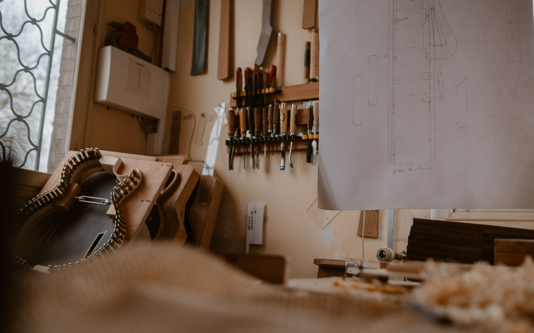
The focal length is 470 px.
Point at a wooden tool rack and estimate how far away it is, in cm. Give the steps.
Position in the image: (289, 99)
Edges: (227, 151), (318, 89)
Size in the image = √((318 - 227)² + (151 - 89)²) = 110 px
Real size ≈ 41.6 cm
Distance from the camera = focal length · real size / size in the image = 470 · 41.6 / 110 = 177.7 cm
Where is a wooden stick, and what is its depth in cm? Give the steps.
Position in the image: (280, 59)
Edges: (279, 86), (281, 32)
Size in the image = √((281 - 279)² + (86 - 32)²) = 54 px
Real size ≈ 21.2 cm
Distance from the camera = focal length · real size / size in the image = 470 · 21.2 / 54 = 184.5 cm
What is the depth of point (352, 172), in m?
1.282
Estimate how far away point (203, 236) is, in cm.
173.1
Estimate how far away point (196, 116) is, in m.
2.033
